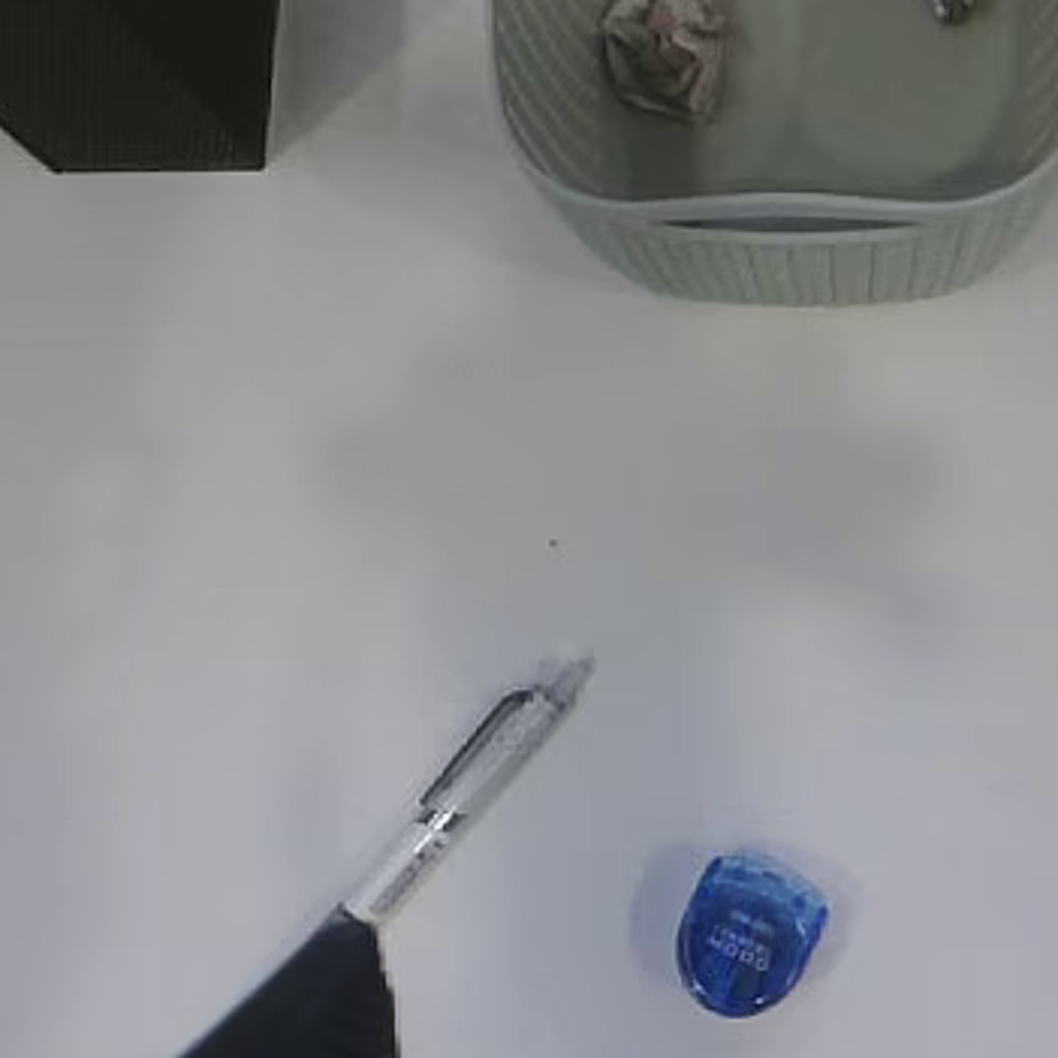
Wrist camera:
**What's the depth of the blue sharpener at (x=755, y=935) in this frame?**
Looks like 40.0 centimeters.

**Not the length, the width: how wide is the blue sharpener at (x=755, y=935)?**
Approximately 3.7 centimeters.

